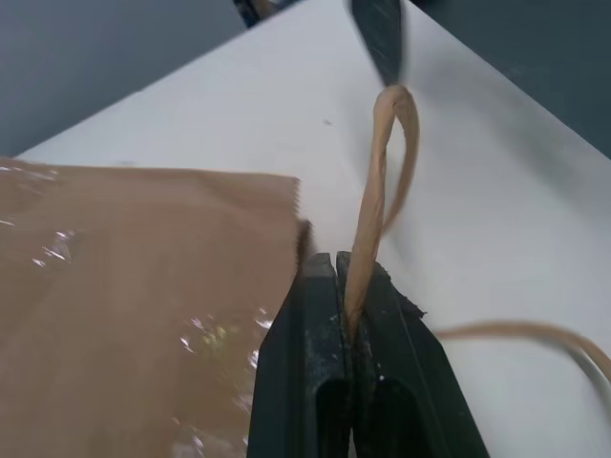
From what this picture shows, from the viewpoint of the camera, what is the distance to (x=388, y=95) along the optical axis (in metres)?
0.077

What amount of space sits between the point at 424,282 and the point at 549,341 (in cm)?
4.8

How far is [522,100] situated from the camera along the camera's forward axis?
20.8cm

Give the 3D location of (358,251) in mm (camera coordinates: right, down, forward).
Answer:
(10, 4, 71)

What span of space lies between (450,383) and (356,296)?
2.1 centimetres

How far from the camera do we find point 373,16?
5.32 inches

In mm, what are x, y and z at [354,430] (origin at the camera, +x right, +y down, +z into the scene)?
(8, 34, 63)

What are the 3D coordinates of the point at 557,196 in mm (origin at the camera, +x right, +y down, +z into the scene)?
(107, -15, 160)

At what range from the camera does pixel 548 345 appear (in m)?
0.121

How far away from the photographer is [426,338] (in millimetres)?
64

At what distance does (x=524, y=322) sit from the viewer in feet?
0.417

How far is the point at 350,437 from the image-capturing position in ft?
0.207

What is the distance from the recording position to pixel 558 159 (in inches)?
6.84

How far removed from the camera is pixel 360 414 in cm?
6.2
